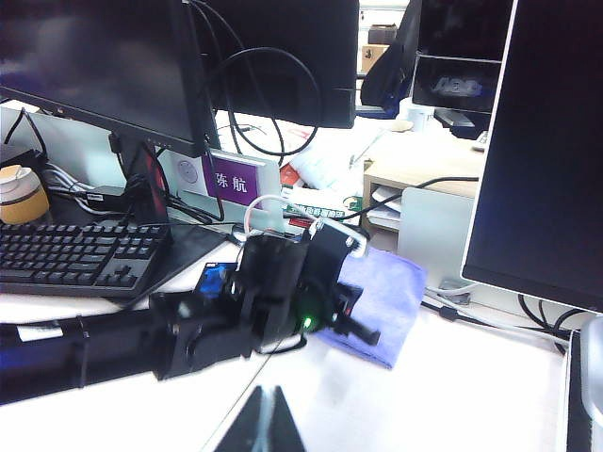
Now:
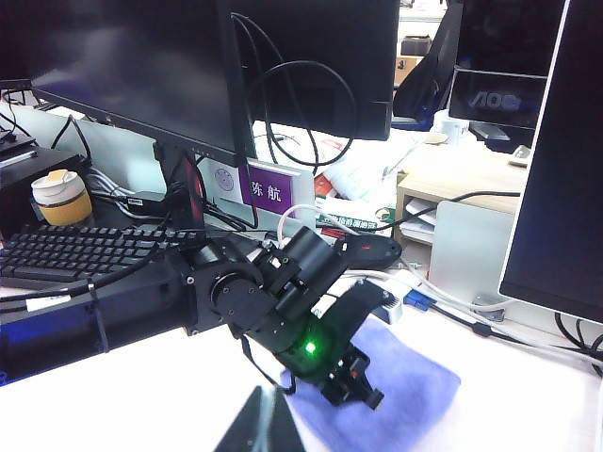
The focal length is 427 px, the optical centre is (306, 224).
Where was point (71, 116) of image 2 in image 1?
[23, 109]
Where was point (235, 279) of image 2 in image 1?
moved
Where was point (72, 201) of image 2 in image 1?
[26, 197]
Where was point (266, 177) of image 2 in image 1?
[230, 168]
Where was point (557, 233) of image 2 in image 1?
[515, 215]
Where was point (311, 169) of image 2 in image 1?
[277, 158]
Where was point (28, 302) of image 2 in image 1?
moved
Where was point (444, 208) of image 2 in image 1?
[409, 195]
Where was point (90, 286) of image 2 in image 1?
moved
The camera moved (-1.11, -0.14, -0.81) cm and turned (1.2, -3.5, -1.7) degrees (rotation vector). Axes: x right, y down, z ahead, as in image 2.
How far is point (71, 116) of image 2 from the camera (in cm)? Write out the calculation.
Match in image 1: (23, 109)
Lens distortion: small
Corrected for the turn = (23, 109) rotated by (-1.2, 3.5, 1.7) degrees = (64, 115)
Disparity in x = 64 - 71 = -7 px, too small to triangulate
Depth by eye: about 92.5 cm
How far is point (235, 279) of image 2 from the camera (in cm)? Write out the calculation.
Match in image 1: it moved, so can't triangulate
Depth by eye: about 34.9 cm
